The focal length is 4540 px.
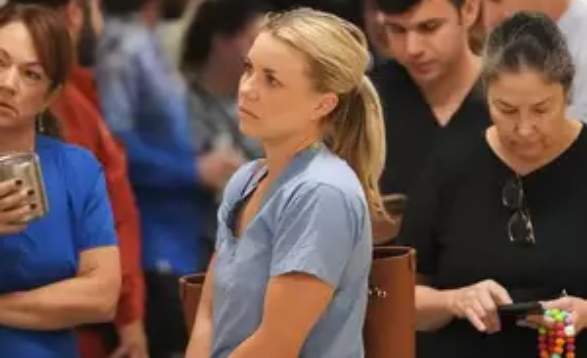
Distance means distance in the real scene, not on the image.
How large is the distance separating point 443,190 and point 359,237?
1173 mm

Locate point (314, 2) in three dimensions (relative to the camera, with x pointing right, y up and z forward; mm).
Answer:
(61, 525, 13545)

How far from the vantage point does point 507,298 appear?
6902 mm

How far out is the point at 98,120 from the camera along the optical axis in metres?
9.20

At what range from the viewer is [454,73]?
7979 millimetres

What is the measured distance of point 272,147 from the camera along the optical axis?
6.15 metres

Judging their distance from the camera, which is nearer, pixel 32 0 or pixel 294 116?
pixel 294 116

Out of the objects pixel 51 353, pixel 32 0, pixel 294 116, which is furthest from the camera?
pixel 32 0

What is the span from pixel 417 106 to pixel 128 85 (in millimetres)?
2810

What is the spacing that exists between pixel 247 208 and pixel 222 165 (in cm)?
445

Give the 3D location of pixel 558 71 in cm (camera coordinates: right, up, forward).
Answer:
(40, 16, 693)

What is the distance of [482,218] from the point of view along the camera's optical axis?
7.11 metres

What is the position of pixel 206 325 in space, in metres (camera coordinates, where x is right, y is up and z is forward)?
(-0.12, -0.20, 6.29)

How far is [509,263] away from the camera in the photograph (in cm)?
704

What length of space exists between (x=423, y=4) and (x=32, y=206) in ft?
4.51

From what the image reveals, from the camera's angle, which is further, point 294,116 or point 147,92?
point 147,92

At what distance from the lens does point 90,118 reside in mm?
9153

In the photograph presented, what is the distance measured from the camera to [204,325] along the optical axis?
630 cm

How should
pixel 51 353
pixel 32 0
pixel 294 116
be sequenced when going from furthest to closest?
pixel 32 0
pixel 51 353
pixel 294 116

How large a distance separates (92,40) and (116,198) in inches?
22.5

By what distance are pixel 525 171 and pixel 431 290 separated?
0.78 ft

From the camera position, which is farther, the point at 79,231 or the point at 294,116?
the point at 79,231

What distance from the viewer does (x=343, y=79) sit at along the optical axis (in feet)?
20.3
